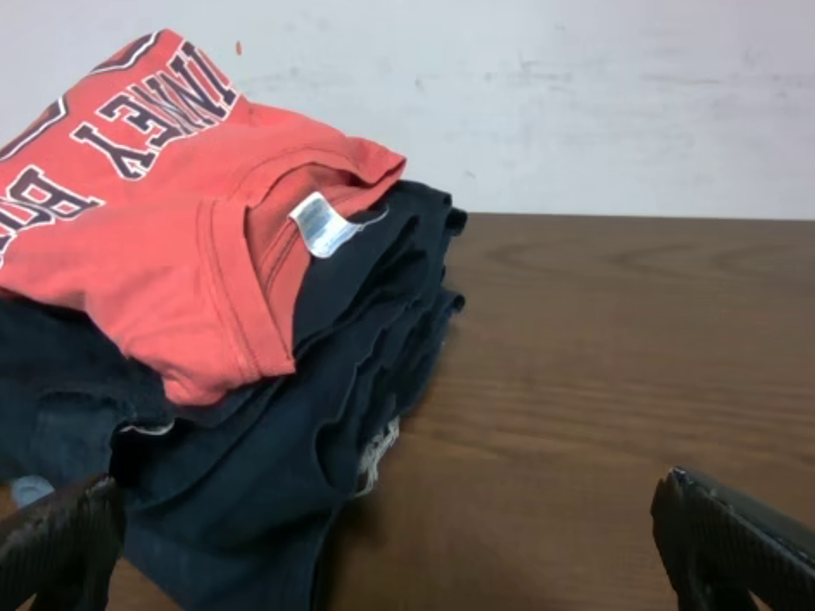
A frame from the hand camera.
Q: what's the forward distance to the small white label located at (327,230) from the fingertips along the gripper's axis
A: about 8.8 inches
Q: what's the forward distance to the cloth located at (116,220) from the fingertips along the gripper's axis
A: about 6.9 inches
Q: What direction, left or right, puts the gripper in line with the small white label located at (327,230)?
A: left
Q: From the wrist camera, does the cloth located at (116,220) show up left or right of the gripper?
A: left
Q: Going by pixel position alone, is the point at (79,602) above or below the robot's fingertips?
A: below
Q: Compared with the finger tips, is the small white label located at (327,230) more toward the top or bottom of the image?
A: top
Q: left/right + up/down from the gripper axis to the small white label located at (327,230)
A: 1.4 inches left, 1.1 inches down
